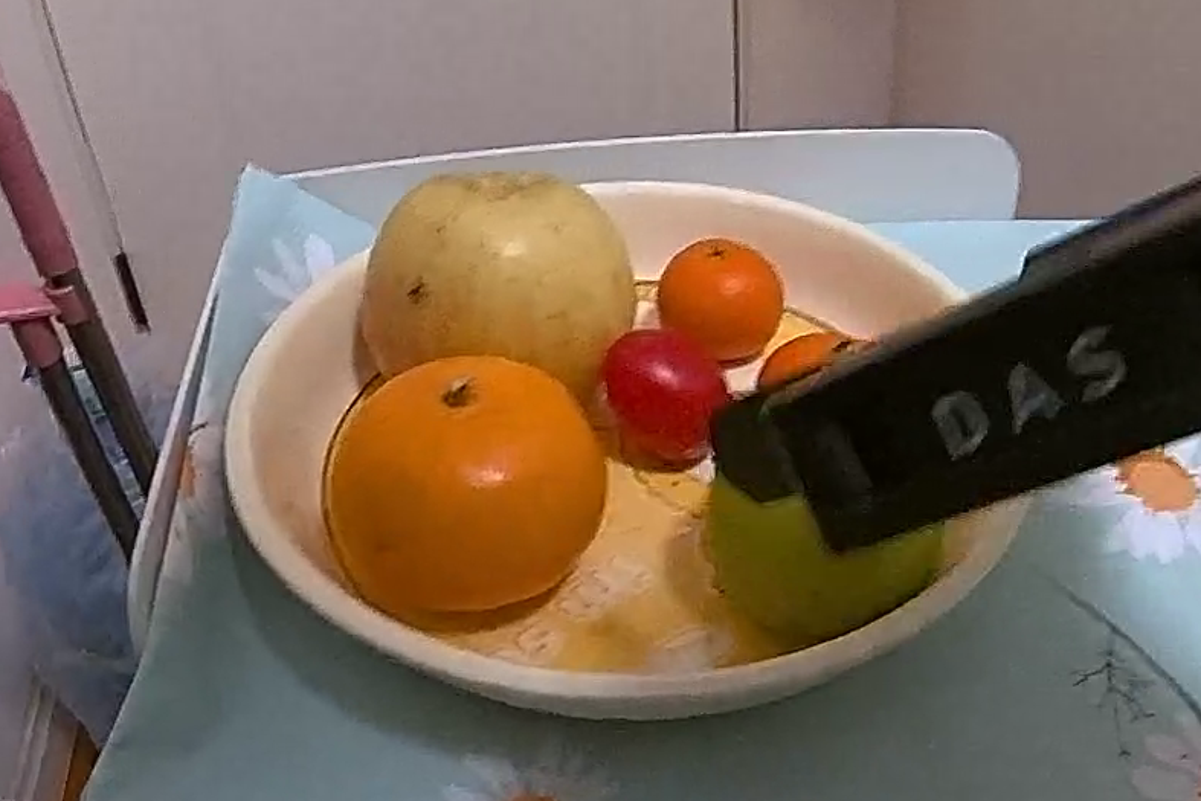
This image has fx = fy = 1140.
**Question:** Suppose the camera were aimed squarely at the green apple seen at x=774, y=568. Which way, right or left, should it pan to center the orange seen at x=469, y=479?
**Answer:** left

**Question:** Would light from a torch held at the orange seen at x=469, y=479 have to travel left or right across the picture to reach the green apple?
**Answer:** right

